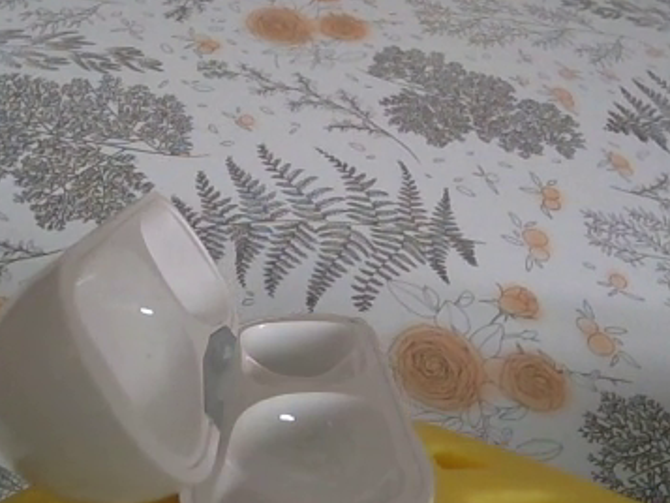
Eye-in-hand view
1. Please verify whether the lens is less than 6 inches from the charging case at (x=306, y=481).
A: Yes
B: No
A
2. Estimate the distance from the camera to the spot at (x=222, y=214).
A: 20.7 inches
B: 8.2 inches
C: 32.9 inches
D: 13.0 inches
D
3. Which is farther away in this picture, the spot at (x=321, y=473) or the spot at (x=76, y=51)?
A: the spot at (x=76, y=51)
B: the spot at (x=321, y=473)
A
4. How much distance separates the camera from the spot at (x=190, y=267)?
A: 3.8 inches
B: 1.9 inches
A
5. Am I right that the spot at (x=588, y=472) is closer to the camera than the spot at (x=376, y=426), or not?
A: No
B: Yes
A
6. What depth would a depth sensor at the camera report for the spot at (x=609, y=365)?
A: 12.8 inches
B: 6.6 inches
A
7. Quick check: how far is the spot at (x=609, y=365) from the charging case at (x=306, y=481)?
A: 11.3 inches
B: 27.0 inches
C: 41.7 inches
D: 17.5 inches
A
